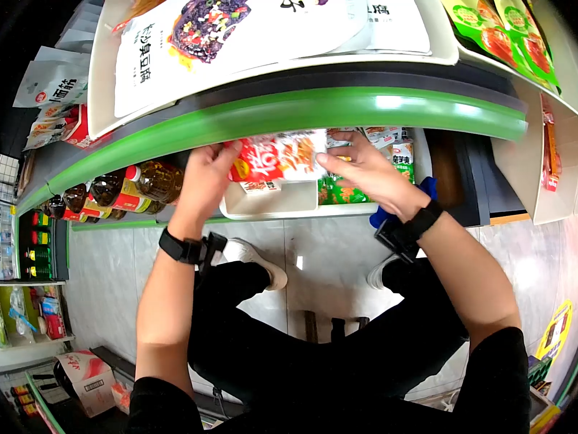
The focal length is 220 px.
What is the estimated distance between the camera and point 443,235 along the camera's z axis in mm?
220

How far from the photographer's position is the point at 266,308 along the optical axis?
0.766m

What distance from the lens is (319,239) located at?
75.8cm

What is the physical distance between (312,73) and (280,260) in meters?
0.673

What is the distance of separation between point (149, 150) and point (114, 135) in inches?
2.61

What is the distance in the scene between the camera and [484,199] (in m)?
0.298

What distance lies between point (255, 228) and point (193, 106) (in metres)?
0.631

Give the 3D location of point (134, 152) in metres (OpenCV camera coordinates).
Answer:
(-0.195, -0.081, 0.222)

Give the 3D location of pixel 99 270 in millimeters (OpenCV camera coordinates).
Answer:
(-1112, 318, 926)

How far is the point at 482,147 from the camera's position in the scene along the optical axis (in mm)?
313

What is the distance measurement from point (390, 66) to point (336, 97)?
60mm

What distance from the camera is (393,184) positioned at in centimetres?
24.4

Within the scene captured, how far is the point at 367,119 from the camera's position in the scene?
184 mm

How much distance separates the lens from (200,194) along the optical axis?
0.865 ft

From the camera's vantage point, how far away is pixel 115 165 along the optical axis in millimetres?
235

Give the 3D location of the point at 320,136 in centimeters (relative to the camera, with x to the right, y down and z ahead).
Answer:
(4.5, -11.6, 30.5)
